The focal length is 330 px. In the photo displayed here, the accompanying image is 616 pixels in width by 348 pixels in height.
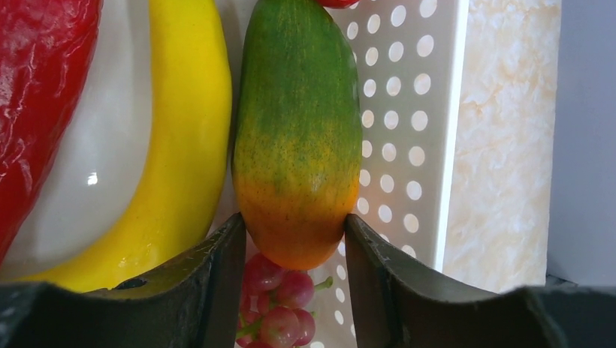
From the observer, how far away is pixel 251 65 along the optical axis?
0.130 meters

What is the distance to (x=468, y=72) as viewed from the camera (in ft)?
0.829

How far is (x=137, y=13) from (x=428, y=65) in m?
0.127

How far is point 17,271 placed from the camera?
0.135m

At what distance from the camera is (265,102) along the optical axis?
12.4cm

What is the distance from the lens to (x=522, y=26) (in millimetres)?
277

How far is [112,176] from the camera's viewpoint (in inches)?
5.76

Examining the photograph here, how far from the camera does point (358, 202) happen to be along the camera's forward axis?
0.172m

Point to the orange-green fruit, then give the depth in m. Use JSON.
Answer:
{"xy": [299, 127], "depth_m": 0.123}

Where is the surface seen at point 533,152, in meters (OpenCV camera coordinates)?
(0.221, -0.021, 0.318)

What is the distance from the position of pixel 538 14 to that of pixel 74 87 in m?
0.351

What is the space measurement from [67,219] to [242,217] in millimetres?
80

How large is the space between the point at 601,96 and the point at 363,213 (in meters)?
0.330

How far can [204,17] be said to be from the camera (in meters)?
0.124

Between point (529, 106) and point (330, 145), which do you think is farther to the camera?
point (529, 106)

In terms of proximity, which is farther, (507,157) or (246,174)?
(507,157)

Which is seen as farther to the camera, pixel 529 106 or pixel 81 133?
pixel 529 106

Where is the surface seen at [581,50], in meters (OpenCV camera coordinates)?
(0.274, -0.124, 0.325)

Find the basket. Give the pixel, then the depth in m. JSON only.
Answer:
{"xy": [407, 106], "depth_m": 0.141}
